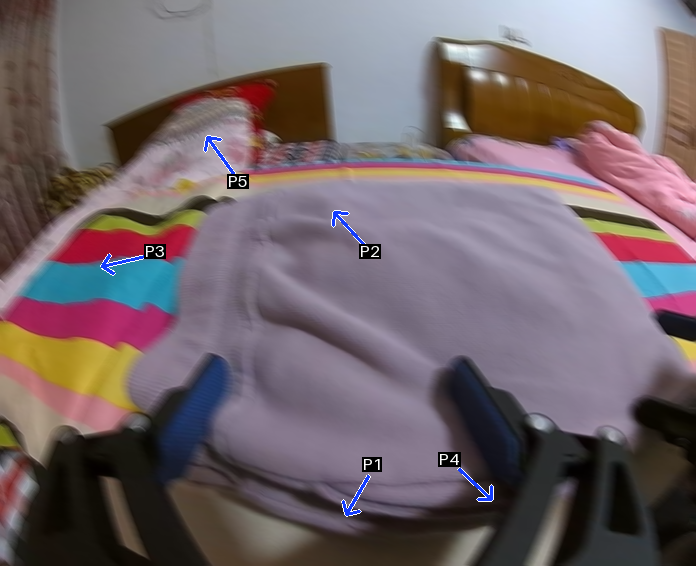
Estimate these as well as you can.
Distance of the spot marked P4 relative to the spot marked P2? 17.1 centimeters
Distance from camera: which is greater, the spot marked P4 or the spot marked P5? the spot marked P5
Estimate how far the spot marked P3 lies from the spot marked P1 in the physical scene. 32.4 centimeters
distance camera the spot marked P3 23.8 centimeters
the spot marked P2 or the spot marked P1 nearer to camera the spot marked P1
